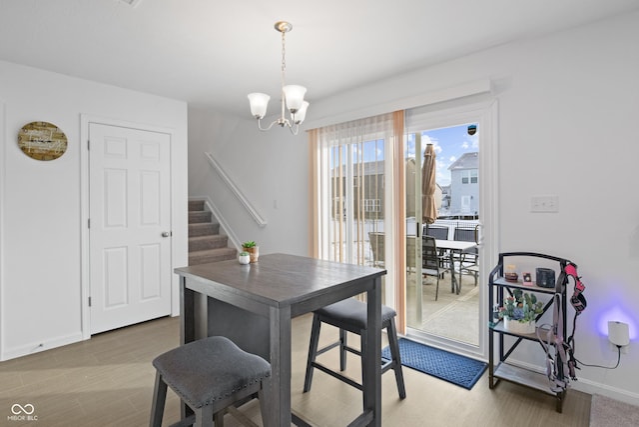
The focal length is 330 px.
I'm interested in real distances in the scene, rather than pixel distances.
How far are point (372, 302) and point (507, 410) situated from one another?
118 cm

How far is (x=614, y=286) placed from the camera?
2.11 meters

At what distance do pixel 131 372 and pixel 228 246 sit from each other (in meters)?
2.57

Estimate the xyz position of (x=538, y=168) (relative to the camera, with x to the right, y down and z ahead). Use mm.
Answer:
(1585, -325, 2363)

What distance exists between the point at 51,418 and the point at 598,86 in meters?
4.02

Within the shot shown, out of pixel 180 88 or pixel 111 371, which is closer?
pixel 111 371

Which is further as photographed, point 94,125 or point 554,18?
point 94,125

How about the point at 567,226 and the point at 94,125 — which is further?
the point at 94,125

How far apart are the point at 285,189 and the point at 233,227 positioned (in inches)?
50.7

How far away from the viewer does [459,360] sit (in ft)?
8.71

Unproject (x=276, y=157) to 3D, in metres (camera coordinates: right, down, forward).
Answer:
(-0.57, -0.73, 4.29)

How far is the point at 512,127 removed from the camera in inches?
96.8

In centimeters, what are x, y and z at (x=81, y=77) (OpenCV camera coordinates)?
(-222, -127, 305)

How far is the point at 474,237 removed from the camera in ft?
15.0

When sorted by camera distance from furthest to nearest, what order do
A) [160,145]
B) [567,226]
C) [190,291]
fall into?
1. [160,145]
2. [567,226]
3. [190,291]

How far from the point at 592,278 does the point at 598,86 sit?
126cm

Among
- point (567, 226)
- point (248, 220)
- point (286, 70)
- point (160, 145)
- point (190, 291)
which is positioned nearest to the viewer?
point (190, 291)

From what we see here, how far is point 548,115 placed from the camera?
2.31 m

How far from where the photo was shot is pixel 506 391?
7.31 ft

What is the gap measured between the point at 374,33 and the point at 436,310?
112 inches

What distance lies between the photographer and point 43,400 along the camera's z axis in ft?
7.06

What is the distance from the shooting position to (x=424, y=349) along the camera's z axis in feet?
9.37

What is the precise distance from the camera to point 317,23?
2148mm
